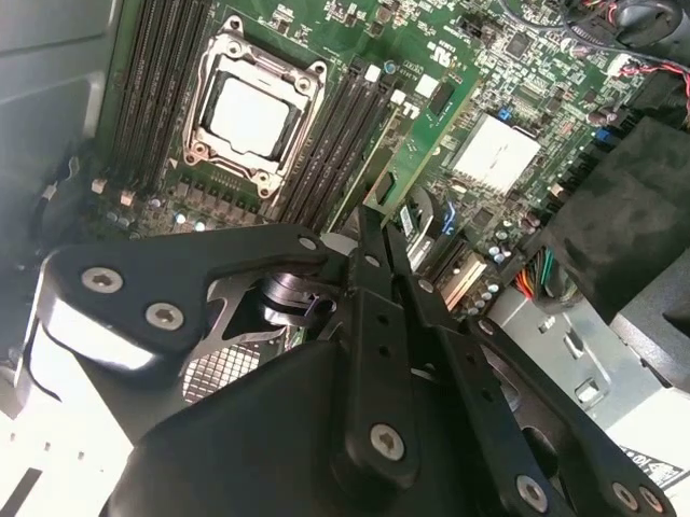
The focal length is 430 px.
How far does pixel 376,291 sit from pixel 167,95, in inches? approximately 9.3 in
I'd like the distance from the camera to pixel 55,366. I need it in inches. approximately 2.9 in
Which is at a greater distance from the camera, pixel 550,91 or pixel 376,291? pixel 550,91
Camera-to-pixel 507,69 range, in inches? approximately 10.5 in
